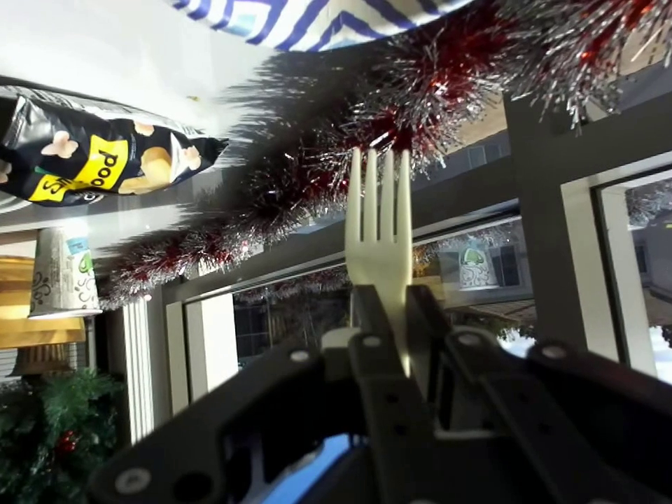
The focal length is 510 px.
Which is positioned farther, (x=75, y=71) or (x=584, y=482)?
(x=75, y=71)

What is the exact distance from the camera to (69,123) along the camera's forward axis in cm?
26.8

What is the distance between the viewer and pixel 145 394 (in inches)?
52.01

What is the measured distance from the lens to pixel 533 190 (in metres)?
0.500

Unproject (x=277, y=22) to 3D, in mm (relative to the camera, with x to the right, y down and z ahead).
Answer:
(-25, -96, 213)

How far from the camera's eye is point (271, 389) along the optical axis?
4.11 inches

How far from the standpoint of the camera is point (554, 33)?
0.829 feet

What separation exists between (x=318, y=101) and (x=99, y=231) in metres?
0.440

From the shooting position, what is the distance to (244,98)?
0.354m

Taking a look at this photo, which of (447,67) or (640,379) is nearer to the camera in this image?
(640,379)

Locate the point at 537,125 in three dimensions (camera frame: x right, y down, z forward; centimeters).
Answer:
(18.7, -11.8, 49.4)

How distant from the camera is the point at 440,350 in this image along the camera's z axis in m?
0.130

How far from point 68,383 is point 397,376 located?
1.396 m

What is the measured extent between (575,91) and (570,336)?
269 mm

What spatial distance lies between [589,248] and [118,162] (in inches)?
15.93

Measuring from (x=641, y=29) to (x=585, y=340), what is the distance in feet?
0.980

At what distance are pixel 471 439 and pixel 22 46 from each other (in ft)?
0.950

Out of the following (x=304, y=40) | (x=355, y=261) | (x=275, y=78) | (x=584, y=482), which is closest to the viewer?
(x=584, y=482)

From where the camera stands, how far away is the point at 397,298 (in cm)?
17.3

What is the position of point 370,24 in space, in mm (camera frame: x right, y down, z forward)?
(15, -99, 225)

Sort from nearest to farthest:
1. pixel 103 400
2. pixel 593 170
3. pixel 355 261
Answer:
pixel 355 261 → pixel 593 170 → pixel 103 400

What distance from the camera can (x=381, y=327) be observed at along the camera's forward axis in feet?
0.440

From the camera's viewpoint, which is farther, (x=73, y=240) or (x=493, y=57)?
(x=73, y=240)
